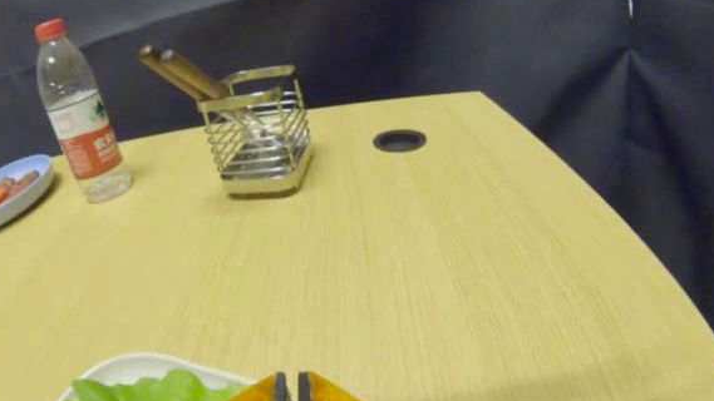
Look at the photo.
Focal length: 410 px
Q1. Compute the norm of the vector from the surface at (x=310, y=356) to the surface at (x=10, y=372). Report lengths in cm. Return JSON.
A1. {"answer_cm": 21.4}

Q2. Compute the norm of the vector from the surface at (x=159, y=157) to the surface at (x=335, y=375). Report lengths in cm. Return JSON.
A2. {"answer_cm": 41.6}

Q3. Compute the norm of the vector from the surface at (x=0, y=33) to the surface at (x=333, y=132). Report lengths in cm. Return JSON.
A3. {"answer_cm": 75.6}

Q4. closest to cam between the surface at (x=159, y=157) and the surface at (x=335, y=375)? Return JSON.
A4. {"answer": "surface at (x=335, y=375)"}

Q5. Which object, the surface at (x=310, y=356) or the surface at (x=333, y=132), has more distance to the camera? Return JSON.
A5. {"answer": "surface at (x=333, y=132)"}

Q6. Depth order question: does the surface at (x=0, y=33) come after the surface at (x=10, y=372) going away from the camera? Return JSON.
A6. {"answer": true}

